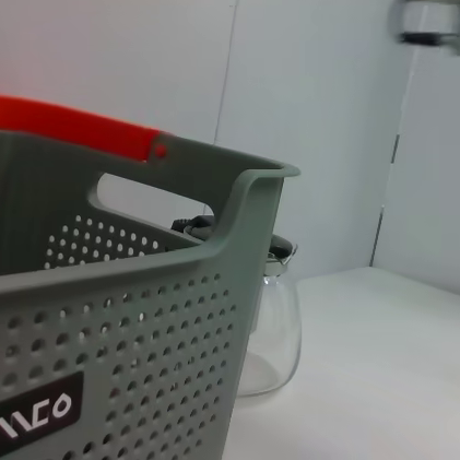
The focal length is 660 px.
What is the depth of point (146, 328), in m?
0.284
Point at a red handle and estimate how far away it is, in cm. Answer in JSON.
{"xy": [49, 121], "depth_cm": 48.5}
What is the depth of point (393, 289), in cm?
93.1
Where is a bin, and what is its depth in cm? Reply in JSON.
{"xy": [168, 318], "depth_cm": 29.7}
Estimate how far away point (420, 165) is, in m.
0.998
